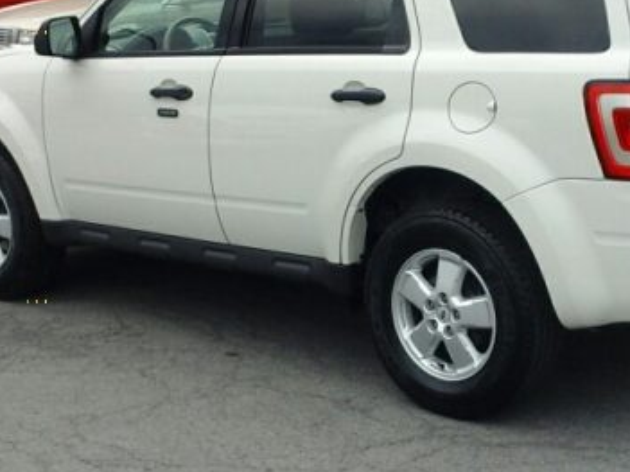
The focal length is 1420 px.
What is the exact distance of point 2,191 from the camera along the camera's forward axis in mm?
6766

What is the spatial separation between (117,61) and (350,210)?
4.86ft

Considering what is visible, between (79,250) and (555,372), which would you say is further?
(79,250)

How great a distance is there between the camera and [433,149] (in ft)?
16.3

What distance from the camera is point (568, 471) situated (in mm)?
4671

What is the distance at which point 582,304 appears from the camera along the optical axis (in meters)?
4.68

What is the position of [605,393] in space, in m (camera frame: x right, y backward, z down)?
(1.10, -5.37, 0.60)

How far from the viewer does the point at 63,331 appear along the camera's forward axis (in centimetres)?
646

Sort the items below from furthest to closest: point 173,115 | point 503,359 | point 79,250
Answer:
1. point 79,250
2. point 173,115
3. point 503,359

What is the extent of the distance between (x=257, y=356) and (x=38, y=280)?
1431mm

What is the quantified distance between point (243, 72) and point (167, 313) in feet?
5.00

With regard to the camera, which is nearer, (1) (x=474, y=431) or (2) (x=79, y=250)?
(1) (x=474, y=431)

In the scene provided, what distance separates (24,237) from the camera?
6.75 m

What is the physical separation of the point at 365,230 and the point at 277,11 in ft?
3.15

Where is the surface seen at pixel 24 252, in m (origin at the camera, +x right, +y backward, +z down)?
(-1.36, -6.76, 0.08)

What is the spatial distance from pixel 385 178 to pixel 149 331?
66.9 inches

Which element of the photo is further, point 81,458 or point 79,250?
point 79,250

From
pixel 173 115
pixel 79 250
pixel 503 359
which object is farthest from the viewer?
pixel 79 250

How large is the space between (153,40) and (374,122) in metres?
1.38

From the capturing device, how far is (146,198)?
611cm

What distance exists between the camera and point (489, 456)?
15.8 feet

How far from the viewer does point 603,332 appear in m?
6.08

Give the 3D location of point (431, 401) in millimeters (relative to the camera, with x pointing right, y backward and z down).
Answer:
(424, -5169, 600)
